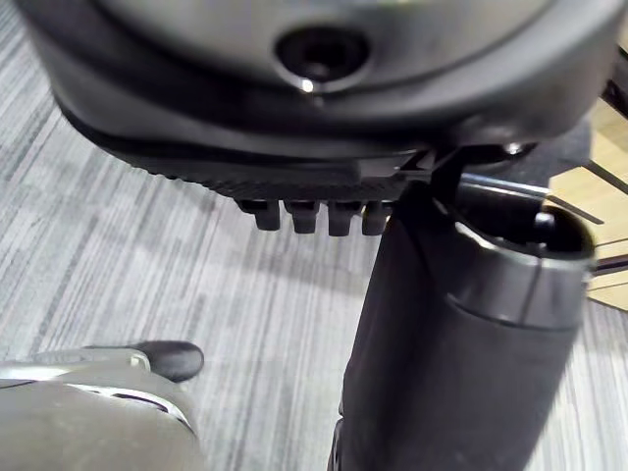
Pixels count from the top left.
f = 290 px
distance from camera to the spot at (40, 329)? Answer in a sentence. It's 458 mm away.
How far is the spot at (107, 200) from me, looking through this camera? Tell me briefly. Close to 534 mm.
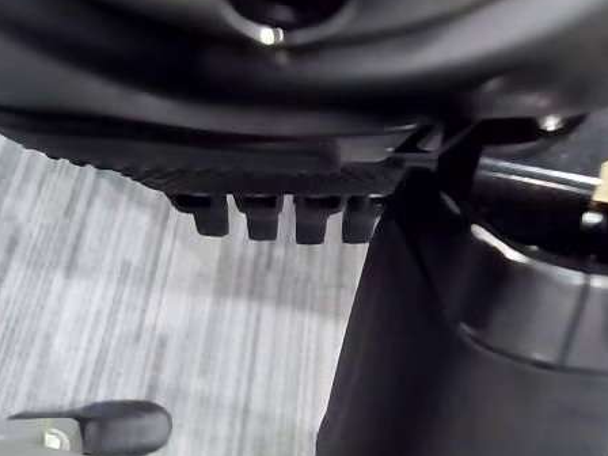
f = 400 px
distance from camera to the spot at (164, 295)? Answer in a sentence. It's 569 mm away.
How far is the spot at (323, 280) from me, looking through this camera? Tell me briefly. Close to 675 mm.
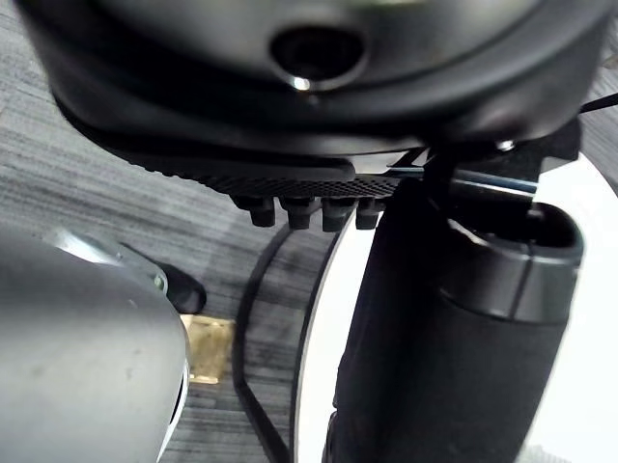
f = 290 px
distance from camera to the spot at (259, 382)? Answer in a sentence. It's 616 mm away.
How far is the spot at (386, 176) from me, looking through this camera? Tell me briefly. Close to 73 mm.
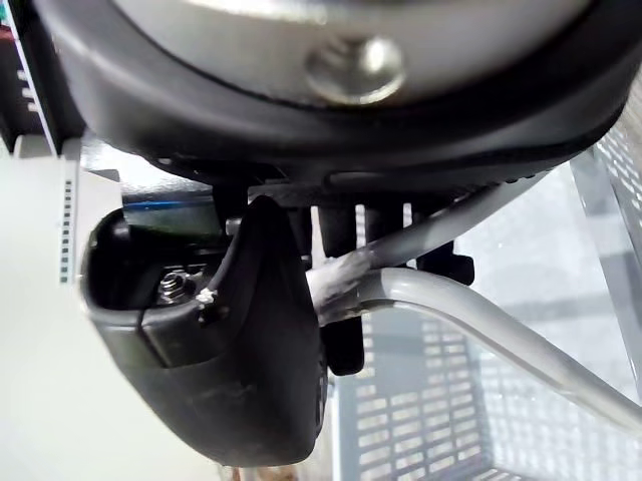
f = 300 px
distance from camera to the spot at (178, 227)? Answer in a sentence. It's 64 mm away.
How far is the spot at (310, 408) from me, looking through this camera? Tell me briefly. Close to 80 mm.
